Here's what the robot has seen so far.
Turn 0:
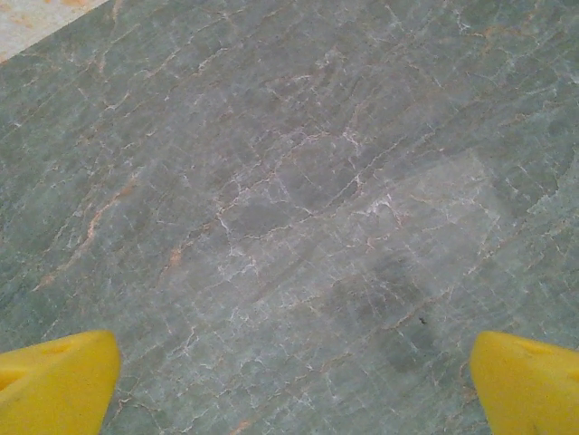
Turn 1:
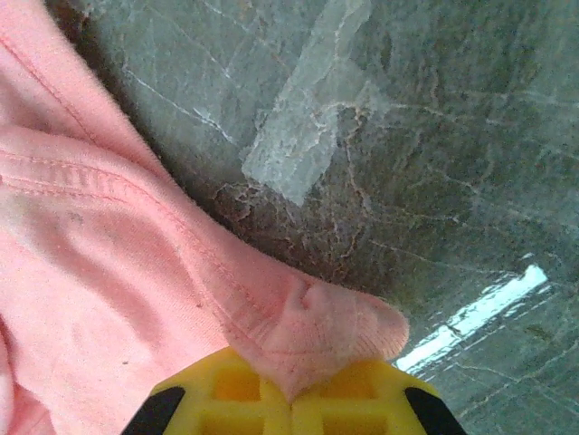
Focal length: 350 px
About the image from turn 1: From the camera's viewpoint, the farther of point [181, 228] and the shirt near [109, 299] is the shirt near [109, 299].
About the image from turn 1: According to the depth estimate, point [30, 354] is 150mm from the camera.
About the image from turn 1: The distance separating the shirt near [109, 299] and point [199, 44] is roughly 80mm.
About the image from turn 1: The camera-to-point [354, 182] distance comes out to 80mm.
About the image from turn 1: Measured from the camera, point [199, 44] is 78mm away.
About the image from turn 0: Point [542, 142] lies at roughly 287mm from the camera.
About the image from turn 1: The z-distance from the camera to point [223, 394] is 71mm.
